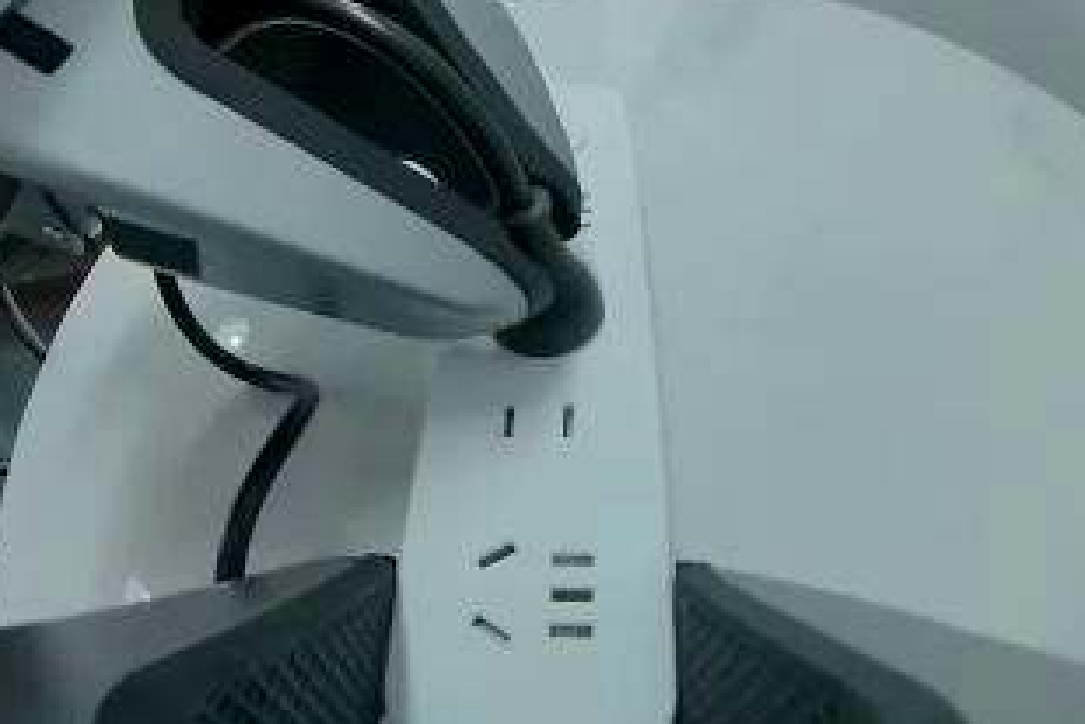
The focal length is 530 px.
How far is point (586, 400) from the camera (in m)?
0.105
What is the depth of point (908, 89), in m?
0.235
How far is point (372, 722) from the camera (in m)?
0.082
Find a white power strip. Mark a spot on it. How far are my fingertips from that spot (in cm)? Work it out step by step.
Where the fingertips would meet: pixel (510, 562), depth ≈ 10.7 cm
White power strip: pixel (547, 508), depth ≈ 9.7 cm
Forward = object depth − fingertip depth = 9.7 − 10.7 = -1.0 cm
Right of the fingertips ≈ 0.8 cm
Down from the fingertips ≈ -1.6 cm
Total distance = √(forward² + right² + down²) = √((-1.0)² + 0.8² + (-1.6)²) = 2.0 cm
